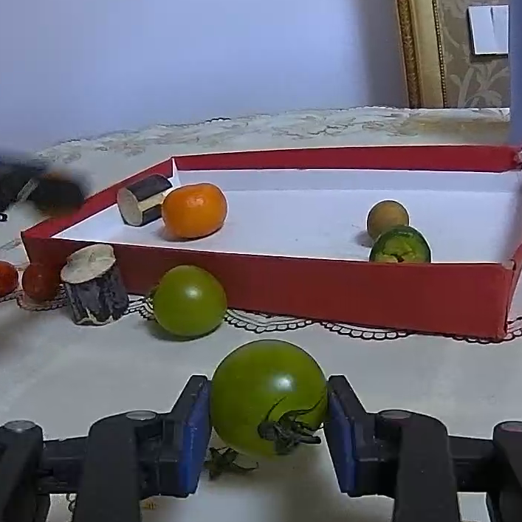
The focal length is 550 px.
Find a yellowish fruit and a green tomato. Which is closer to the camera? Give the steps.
Yellowish fruit: at (385, 210), depth ≈ 31.7 cm
Green tomato: at (266, 386), depth ≈ 13.0 cm
Compare the depths: 13.0 < 31.7
Closer: green tomato
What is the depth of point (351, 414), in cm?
10.8
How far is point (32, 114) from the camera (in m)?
1.236
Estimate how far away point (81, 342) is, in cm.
27.8
